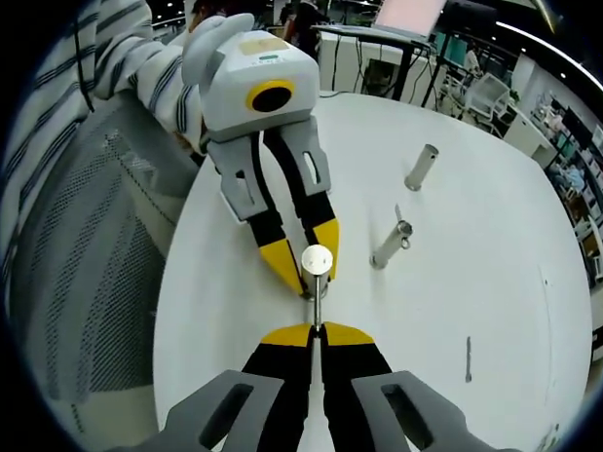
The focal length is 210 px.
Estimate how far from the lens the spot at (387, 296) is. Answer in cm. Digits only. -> 17.0
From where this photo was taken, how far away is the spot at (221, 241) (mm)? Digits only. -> 200
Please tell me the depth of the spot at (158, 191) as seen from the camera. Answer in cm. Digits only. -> 21.1
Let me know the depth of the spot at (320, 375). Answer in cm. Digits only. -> 13.4
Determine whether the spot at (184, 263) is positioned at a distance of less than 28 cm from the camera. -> Yes
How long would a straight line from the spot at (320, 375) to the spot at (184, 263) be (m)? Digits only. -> 0.166
